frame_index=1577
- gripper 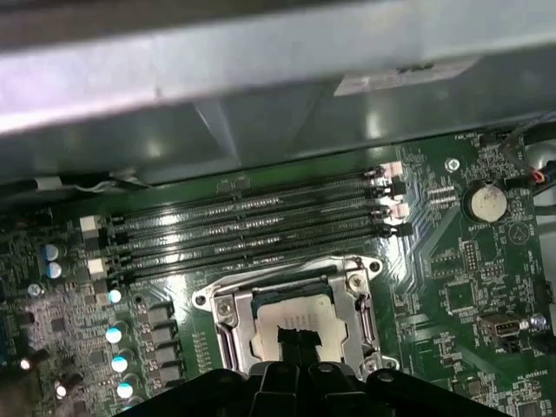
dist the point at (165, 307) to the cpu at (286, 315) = 63 mm.
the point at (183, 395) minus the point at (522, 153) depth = -101 mm.
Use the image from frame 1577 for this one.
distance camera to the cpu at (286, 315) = 178 mm.
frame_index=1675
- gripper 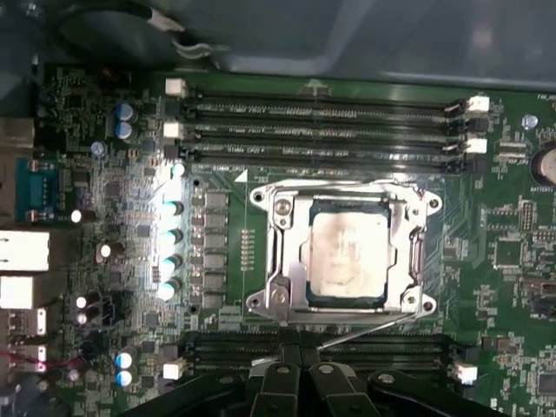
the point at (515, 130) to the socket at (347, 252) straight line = 118 mm.
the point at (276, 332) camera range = 186 mm.
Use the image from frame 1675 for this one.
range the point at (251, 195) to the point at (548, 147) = 164 mm.
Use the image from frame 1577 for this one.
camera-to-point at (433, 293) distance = 191 mm.
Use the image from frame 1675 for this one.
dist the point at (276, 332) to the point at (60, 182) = 138 mm.
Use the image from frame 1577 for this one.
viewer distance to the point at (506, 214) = 192 mm.
